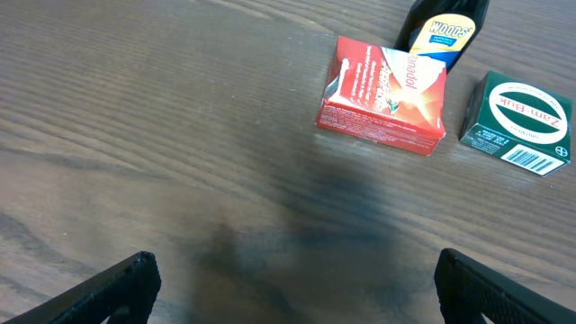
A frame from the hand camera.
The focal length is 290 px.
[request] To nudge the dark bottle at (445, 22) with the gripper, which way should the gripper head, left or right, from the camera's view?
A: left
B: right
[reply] B
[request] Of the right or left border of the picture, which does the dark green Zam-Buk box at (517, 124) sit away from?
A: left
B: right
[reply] A
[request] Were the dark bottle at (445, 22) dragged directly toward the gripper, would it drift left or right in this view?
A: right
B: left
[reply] B
